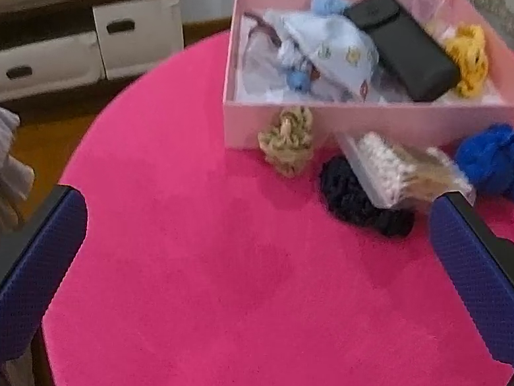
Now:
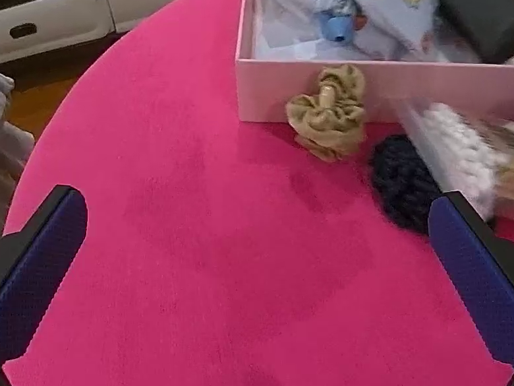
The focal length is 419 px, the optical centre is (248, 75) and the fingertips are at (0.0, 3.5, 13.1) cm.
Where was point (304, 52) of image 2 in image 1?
[274, 97]
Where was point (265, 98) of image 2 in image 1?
[244, 131]
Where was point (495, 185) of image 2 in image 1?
[403, 187]
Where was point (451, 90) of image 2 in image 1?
[383, 123]
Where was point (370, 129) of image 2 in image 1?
[320, 152]
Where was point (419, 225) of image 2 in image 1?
[355, 218]
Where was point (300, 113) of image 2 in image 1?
[267, 139]
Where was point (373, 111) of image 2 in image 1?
[323, 140]
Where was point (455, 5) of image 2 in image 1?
[392, 59]
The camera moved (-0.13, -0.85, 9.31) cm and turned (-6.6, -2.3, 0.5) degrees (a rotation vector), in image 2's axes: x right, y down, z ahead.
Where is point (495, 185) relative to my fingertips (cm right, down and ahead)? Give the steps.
Match in image 1: (403, 187)
Lens distortion: too large to triangulate
Estimated depth ~ 17.1 cm
Right of the camera ~ 11.8 cm
Down from the camera ~ 5.3 cm
From the fingertips = (right, down, depth) - fingertips = (11.8, 5.3, 17.1) - (0.0, 3.5, 13.1) = (11.8, 1.8, 4.0) cm
Between the fingers? no
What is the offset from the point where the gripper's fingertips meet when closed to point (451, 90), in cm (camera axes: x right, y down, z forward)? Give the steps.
Match in image 1: (383, 123)
Lens distortion: too large to triangulate
Estimated depth ~ 22.6 cm
Right of the camera ~ 11.9 cm
Down from the camera ~ 0.9 cm
From the fingertips = (right, down, depth) - fingertips = (11.9, 0.9, 22.6) - (0.0, 3.5, 13.1) = (11.9, -2.6, 9.5) cm
Between the fingers? no
